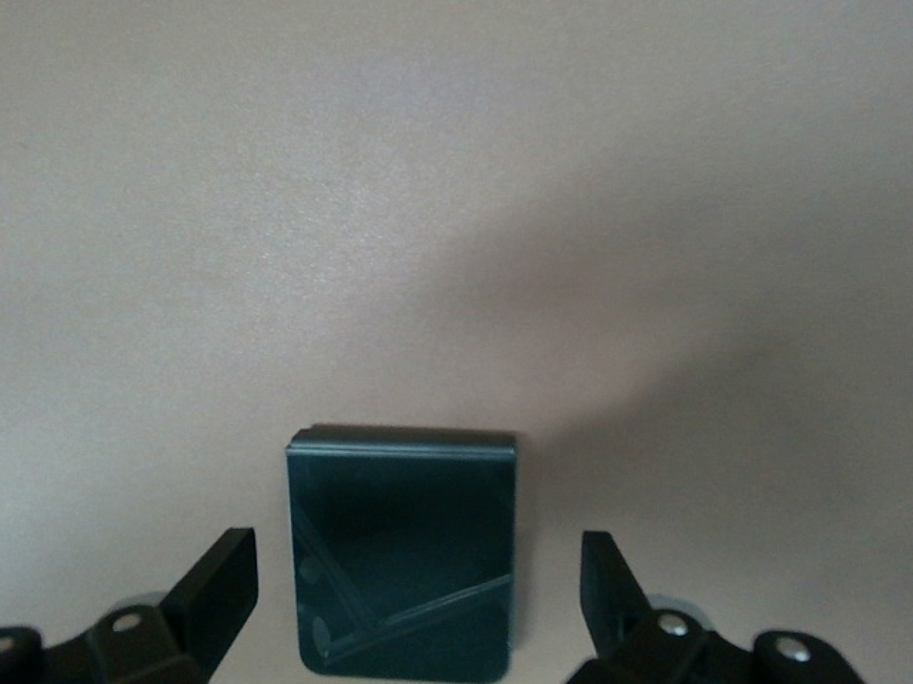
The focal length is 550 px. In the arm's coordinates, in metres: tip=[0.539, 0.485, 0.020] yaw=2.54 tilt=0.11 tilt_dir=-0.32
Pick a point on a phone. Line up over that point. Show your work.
Phone: pixel (401, 556)
Where the gripper would land: (431, 522)
Error right in the image ≈ -0.010 m
Error up in the image ≈ -0.013 m
Image right, in the arm's axes = (cos(yaw), sin(yaw)) = (cos(2.54), sin(2.54)) = (-0.824, 0.566)
Image up, in the arm's axes = (-sin(yaw), cos(yaw)) = (-0.566, -0.824)
Move = error right × image right + error up × image up = -0.010 × (-0.824, 0.566) + (-0.013) × (-0.566, -0.824) = (0.016, 0.005) m
Goal = tip + move = (0.539, 0.485) + (0.016, 0.005) = (0.555, 0.490) m
Length of the move = √(0.016² + 0.005²) = 0.017 m
Lined up already (within 0.02 m)? 0.017 < 0.02, so yes
